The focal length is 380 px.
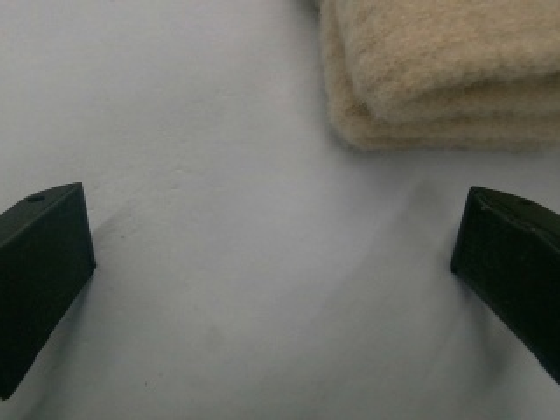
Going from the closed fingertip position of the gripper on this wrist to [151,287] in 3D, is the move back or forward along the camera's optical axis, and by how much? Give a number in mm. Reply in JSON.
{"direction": "back", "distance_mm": 20}

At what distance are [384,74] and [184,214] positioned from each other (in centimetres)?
6.0

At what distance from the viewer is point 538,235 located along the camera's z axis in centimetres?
6.9

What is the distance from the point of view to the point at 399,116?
9.5 centimetres

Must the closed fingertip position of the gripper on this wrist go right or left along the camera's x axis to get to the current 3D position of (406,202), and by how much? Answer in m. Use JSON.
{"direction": "right", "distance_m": 0.035}

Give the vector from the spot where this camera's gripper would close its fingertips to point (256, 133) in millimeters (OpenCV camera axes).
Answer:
(-8, -25, 2)

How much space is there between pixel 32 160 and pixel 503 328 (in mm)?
133

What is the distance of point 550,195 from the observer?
11.5 centimetres

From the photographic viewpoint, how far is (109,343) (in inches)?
3.41

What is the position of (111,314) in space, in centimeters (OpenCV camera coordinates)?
(-4.1, 2.5, 8.9)

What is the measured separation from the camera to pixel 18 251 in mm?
60

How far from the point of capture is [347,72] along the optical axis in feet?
0.34

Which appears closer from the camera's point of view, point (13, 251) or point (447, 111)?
point (13, 251)

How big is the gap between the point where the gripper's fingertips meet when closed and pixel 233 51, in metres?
0.06

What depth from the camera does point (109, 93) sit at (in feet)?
0.38

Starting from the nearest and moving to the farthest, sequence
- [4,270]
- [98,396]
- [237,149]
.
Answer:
[4,270], [98,396], [237,149]

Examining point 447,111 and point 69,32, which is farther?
point 69,32

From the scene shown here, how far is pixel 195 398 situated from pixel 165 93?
0.09m

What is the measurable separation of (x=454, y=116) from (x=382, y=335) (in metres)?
0.06

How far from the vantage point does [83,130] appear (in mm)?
108

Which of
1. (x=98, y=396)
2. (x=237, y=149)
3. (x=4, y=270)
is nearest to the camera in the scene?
(x=4, y=270)

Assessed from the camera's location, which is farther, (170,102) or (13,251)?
(170,102)

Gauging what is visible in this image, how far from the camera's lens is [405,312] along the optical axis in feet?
0.32

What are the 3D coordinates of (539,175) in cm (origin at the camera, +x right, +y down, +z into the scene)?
(7.6, -1.0, 11.8)

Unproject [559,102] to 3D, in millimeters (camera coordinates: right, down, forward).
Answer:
(67, -26, 97)

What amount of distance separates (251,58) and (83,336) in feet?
0.32

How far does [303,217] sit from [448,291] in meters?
0.04
